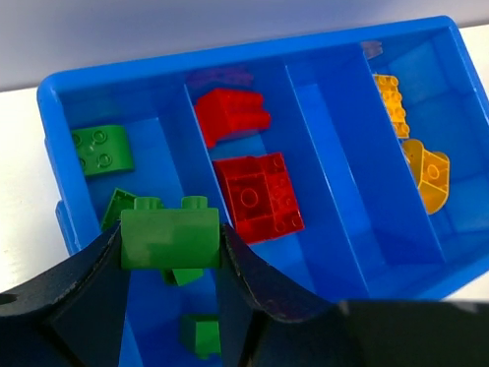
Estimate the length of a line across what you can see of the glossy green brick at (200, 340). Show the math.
Real size: about 2.5 cm
Opposite edges: (200, 315), (200, 357)
Size in pixels = 357 - 315 = 42 px
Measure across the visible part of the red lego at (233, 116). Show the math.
Real size: about 3.4 cm
Opposite edges: (224, 88), (240, 135)
Size in pixels = sqrt((240 - 224)^2 + (135 - 88)^2) = 50 px
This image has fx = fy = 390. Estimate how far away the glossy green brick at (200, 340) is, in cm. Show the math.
Depth = focal length * real size / size in pixels = 390 * 2.5 / 42 = 23.2 cm
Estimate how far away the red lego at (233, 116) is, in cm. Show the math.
Depth = focal length * real size / size in pixels = 390 * 3.4 / 50 = 26.5 cm
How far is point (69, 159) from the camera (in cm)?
19.1
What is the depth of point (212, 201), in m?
0.252
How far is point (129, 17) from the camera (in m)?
0.237
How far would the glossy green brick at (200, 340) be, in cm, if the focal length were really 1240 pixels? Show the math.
Depth = focal length * real size / size in pixels = 1240 * 2.5 / 42 = 73.8 cm
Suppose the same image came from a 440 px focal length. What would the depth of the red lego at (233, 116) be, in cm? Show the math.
Depth = focal length * real size / size in pixels = 440 * 3.4 / 50 = 29.9 cm
